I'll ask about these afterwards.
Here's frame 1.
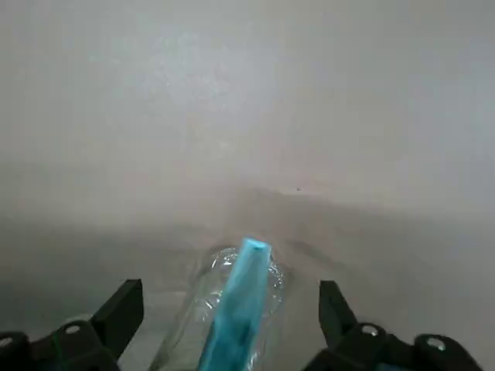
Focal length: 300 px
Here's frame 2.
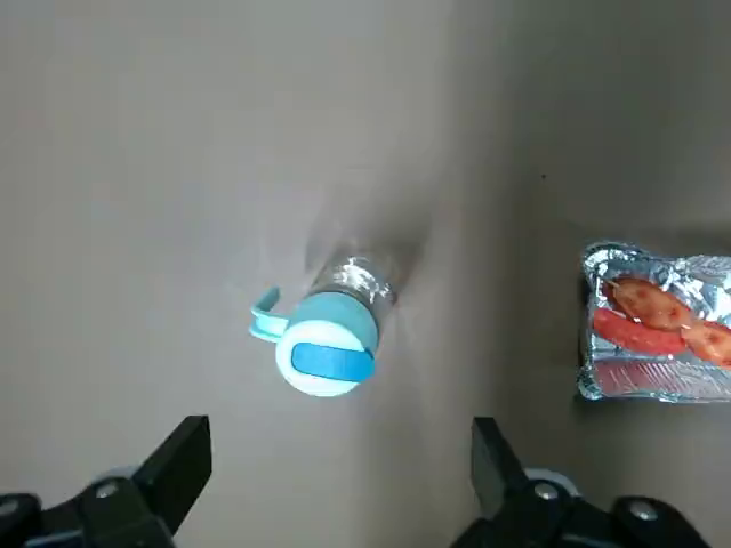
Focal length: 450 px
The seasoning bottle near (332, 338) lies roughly 5.0 inches from the fingertips.
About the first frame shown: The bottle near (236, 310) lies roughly 3.2 inches from the fingertips.
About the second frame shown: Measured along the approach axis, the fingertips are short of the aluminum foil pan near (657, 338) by 11.9 inches.
